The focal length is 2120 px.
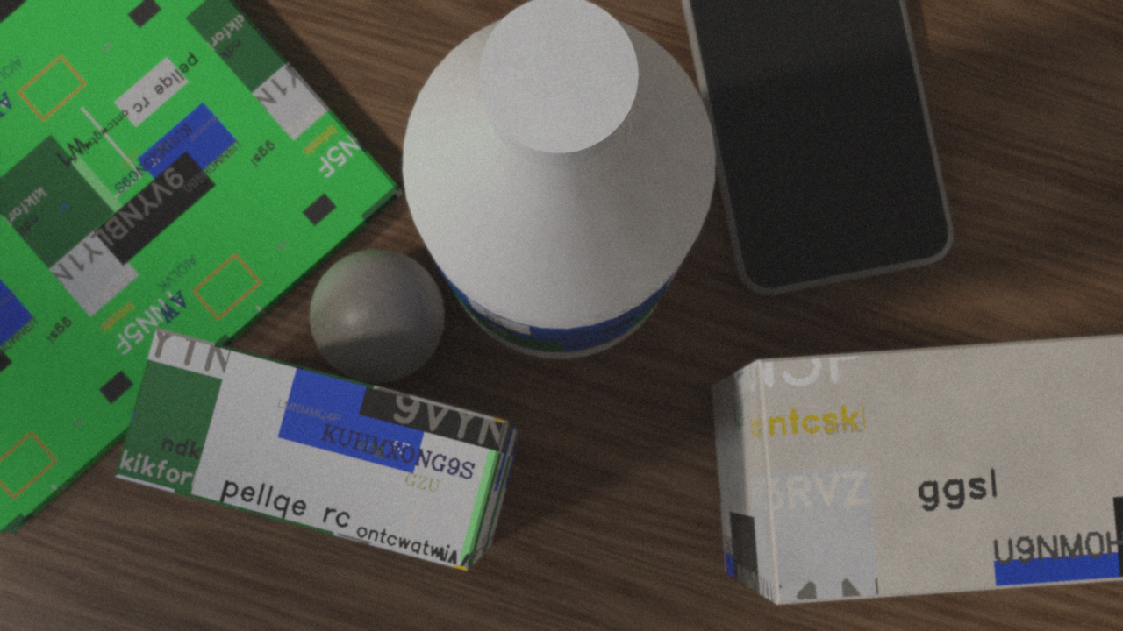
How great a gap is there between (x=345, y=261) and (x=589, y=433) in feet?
0.325

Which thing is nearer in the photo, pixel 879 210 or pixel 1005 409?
pixel 1005 409

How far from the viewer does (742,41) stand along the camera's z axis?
697 mm

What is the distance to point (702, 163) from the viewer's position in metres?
0.506

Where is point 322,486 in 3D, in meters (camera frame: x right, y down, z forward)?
(-0.058, 0.042, 0.518)

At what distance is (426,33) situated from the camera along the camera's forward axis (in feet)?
2.314

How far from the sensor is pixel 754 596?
69.2cm

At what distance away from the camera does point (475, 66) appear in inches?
19.33

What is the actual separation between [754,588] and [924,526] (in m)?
0.073

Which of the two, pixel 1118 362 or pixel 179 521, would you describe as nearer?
pixel 1118 362

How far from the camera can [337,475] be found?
0.519 m

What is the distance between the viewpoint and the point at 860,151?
694 mm

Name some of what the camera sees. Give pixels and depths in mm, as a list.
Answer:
- bottle [559,176]: 432 mm
- ball [376,315]: 655 mm

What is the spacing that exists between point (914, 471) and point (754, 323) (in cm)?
17.5

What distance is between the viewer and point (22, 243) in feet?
2.255

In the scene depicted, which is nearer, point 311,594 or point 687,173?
point 687,173

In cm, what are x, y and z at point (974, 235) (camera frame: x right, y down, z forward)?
(13.6, -2.6, 70.0)

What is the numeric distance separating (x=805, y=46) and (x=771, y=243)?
66 millimetres
